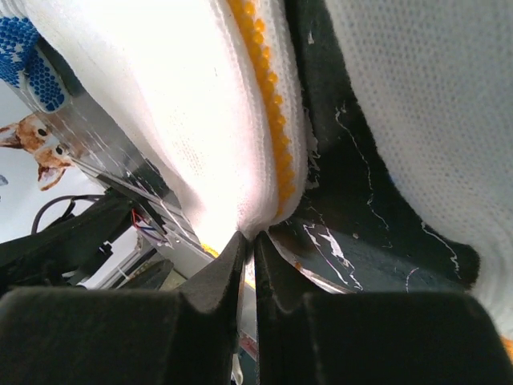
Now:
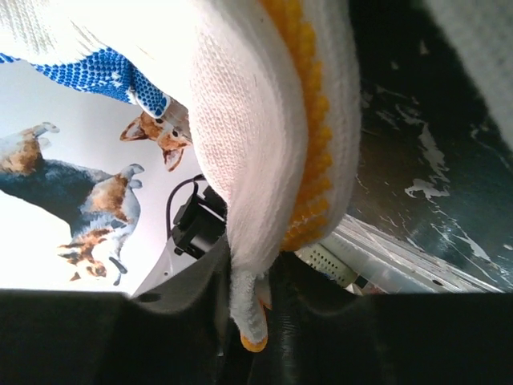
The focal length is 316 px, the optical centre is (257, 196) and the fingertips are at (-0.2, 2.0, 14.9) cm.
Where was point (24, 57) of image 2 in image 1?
out of view
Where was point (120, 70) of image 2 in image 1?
[26, 45]
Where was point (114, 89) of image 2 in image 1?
[8, 63]
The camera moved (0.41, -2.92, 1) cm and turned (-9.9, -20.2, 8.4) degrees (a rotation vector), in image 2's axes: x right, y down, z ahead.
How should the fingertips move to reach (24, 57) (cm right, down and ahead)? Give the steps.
In image 1: out of view, so can't triangulate
Depth ≈ 15.8 cm
Right of the camera ≈ -11.8 cm
Down from the camera ≈ -7.0 cm
Offset = (right, down, depth) - fingertips = (-11.8, -7.0, 15.8) - (-0.2, 2.0, 14.9) = (-11.6, -9.0, 0.9) cm
Between the fingers? no
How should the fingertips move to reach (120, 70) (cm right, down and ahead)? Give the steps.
In image 1: (26, 45)
Lens distortion: small
Without the rotation = (26, 45) rotated by (9.9, 20.2, -8.4) degrees = (135, 33)
Shift in y = 33 - 70 = -37 px
Pixels from centre = 33 - 196 = -163 px
Depth = (focal length × move down - pixels from centre × move ahead) / shift = (316 × (-2.92) - (-163) × 1) / (-37) = (-922.72 - (-163)) / (-37) = -759.72 / (-37) = 20.5 cm
Right of the camera = (x - centre x) × depth / focal length = (120 - 257) × 20.5 / 316 = -8.9 cm
Down from the camera = (y - centre y) × depth / focal length = (70 - 196) × 20.5 / 316 = -8.2 cm
Offset = (right, down, depth) - fingertips = (-8.9, -8.2, 20.5) - (-0.2, 2.0, 14.9) = (-8.7, -10.2, 5.6) cm
Between the fingers? no
